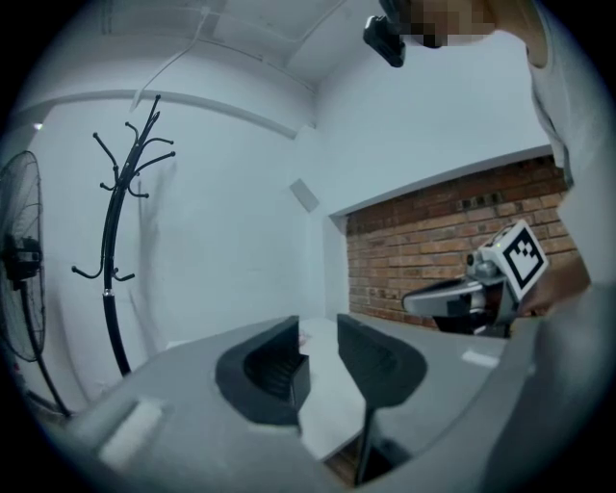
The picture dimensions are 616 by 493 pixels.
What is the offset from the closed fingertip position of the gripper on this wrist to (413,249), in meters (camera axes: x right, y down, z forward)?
(0.485, -0.027, 0.515)

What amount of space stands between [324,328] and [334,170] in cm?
93.0

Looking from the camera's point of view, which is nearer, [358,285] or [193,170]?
[193,170]

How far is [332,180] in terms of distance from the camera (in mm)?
891

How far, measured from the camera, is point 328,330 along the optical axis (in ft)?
2.079

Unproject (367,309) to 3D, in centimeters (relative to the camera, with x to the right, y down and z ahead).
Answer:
(33.1, 39.1, 79.9)

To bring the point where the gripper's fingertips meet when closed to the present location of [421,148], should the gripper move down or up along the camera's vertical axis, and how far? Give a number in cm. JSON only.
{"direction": "up", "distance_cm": 46.7}

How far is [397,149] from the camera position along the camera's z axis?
0.561 m

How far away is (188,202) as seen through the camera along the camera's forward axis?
571 mm

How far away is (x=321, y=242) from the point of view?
88.3 centimetres

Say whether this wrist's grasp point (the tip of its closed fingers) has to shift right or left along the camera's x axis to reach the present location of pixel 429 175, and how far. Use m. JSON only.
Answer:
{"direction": "right", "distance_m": 0.467}

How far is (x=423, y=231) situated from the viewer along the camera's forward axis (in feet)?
1.936

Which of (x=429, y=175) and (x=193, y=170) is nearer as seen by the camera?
(x=429, y=175)

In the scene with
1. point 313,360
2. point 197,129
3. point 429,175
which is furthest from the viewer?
point 197,129

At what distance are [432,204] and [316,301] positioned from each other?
0.831m

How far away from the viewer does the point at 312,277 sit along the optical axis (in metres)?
0.922

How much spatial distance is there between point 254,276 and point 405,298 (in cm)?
72.8

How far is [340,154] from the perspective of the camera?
848mm

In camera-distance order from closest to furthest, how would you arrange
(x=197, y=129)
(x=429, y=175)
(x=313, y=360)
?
(x=313, y=360), (x=429, y=175), (x=197, y=129)

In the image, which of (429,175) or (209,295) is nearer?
(429,175)

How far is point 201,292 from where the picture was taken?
0.572 m

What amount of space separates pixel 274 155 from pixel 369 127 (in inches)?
24.97

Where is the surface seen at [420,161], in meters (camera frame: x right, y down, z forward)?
(0.458, -0.354, 0.483)

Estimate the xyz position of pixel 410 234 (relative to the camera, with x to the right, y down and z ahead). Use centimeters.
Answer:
(48.8, -5.0, 64.0)

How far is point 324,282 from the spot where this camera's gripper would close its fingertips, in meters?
0.761

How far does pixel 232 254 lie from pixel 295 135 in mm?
1005

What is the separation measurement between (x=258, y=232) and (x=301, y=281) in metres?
0.410
